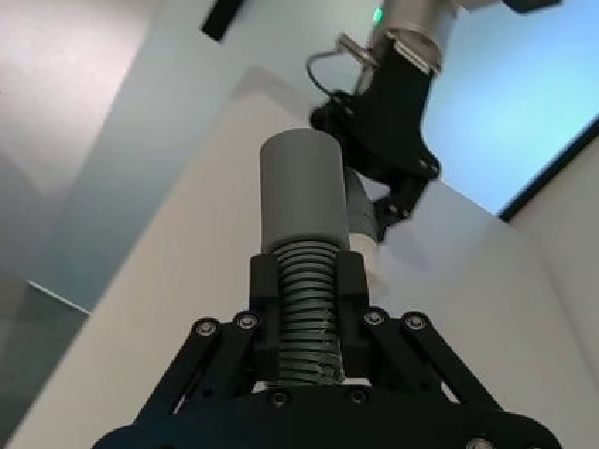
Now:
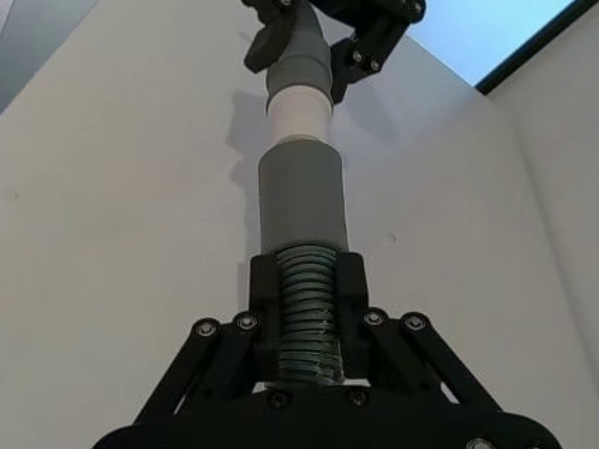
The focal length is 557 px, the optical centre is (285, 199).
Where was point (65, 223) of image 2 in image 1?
[179, 346]
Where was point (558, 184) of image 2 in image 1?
[587, 302]
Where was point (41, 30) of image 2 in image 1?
[109, 183]
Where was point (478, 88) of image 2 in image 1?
[500, 216]
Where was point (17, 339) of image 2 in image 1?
hidden
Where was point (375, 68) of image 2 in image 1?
[405, 215]
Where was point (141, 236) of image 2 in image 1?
hidden
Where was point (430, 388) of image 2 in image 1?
on the gripper
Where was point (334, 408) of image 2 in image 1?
on the gripper
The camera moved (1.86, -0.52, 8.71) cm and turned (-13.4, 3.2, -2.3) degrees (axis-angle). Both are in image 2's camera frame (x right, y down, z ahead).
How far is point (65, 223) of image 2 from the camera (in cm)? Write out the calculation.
Match in image 1: (179, 346)
Lens distortion: small
Corrected for the turn = (179, 346) rotated by (13.4, -3.2, 2.3) degrees = (147, 209)
Disparity in x = 147 − 65 = 82 px
Pixels from centre = 147 − 285 = -138 px
Depth = (focal length × move right − pixels from centre × move ahead) ÷ disparity = (557 × 1.86 − (-138) × 8.71) ÷ 82 = (1036.02 − (-1201.98)) ÷ 82 = 2238 ÷ 82 = 27.3 cm
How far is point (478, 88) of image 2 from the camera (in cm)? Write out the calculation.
Match in image 1: (500, 216)
Lens distortion: small
Corrected for the turn = (500, 216) rotated by (13.4, -3.2, 2.3) degrees = (470, 93)
Disparity in x = 470 − 478 = -8 px, too small to triangulate
Estimated depth ≈ 97.8 cm
